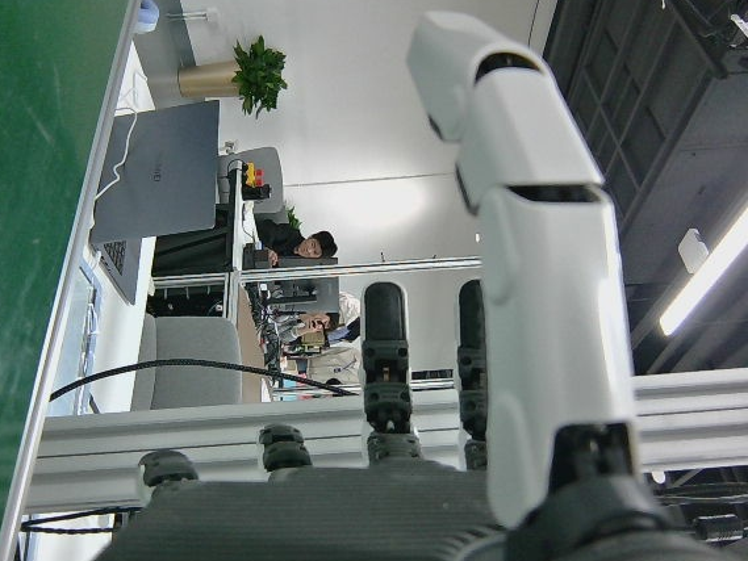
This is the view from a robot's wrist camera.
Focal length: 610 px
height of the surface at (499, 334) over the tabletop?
Approximately 17.0 cm.
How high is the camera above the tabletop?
Approximately 14.9 cm.
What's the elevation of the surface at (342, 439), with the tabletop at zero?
Approximately 14.7 cm.
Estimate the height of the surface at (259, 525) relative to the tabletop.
Approximately 13.7 cm.
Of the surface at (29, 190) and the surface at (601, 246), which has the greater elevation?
The surface at (601, 246).
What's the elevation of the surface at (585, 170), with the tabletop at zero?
Approximately 18.4 cm.
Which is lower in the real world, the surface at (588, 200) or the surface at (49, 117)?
The surface at (49, 117).
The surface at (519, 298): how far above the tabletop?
Approximately 17.3 cm.
